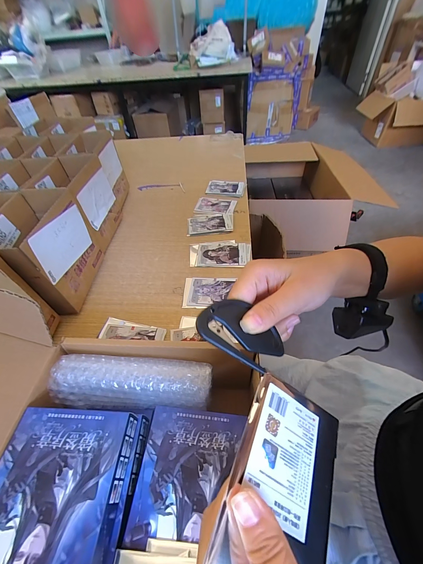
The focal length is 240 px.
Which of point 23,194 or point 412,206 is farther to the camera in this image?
point 412,206

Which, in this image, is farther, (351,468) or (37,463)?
(351,468)

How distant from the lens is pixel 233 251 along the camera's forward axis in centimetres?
49.6

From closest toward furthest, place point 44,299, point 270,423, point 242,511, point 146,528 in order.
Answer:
point 242,511 → point 270,423 → point 146,528 → point 44,299

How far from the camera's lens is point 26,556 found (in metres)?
0.163

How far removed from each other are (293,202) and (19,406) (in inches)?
38.17

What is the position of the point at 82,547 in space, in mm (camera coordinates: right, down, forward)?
(-90, 185, 166)

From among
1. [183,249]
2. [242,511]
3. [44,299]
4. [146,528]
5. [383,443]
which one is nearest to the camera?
[242,511]

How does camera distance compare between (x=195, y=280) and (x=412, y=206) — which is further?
(x=412, y=206)

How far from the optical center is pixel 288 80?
1956mm

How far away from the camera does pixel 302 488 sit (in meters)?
0.138

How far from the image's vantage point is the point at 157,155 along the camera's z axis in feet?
2.889

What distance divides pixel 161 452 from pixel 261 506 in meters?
0.141

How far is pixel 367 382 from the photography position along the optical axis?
43.2 centimetres

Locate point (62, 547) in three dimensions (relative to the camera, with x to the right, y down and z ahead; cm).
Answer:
(-10.4, 18.6, 16.6)

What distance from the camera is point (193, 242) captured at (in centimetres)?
52.7

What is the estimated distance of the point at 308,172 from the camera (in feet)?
4.384

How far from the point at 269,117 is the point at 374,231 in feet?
4.858

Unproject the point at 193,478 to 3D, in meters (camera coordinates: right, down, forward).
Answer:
(-0.016, 0.175, 0.212)

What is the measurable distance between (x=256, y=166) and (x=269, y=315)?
4.475 feet

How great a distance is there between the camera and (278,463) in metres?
0.139

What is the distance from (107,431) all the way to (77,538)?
0.214ft

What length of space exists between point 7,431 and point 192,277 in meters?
0.319
